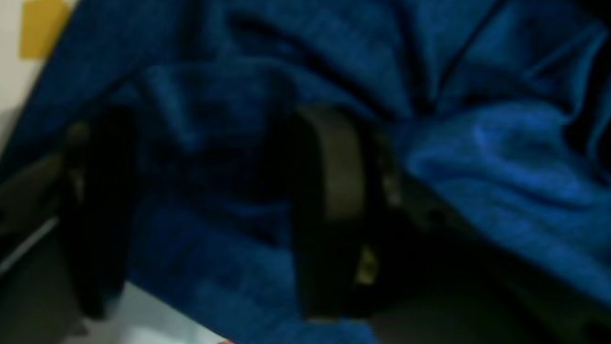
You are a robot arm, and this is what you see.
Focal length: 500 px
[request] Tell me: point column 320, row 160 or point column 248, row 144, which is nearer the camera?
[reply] point column 320, row 160
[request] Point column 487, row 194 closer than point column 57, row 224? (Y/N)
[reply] N
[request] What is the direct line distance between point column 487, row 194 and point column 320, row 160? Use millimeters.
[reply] 77
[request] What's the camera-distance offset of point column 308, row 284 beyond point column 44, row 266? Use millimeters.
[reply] 20
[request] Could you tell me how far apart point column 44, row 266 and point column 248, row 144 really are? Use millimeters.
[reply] 57
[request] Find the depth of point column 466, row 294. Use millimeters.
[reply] 73
